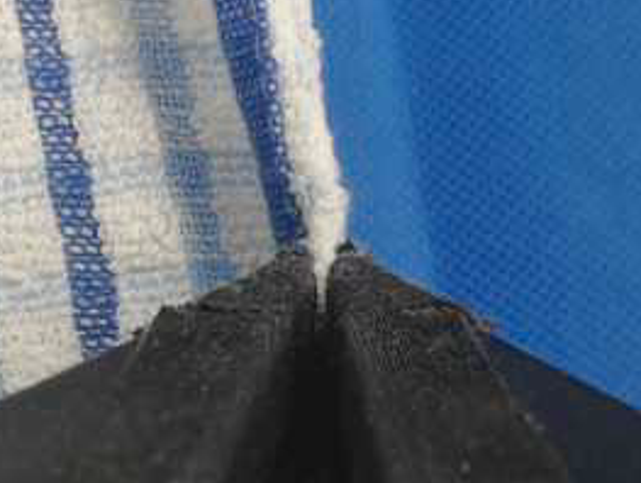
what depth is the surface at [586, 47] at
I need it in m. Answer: 0.187 m
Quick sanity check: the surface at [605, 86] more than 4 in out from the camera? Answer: yes
